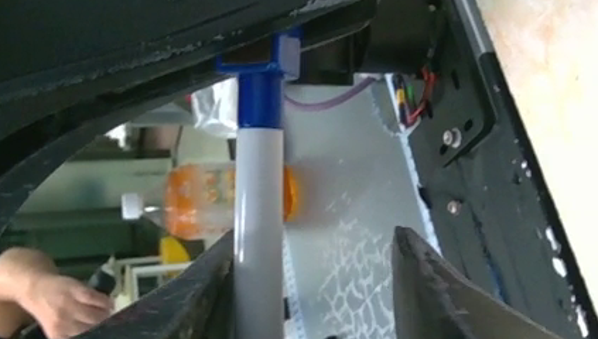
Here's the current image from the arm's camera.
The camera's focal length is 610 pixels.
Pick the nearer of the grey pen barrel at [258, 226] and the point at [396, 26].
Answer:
The grey pen barrel at [258, 226].
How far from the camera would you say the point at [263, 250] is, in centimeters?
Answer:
12.4 cm.
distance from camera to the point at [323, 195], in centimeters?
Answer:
68.3 cm.
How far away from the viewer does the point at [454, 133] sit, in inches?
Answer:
16.4 in.
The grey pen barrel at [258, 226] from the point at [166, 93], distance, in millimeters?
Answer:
35 mm.
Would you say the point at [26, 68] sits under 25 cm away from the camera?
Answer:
Yes.
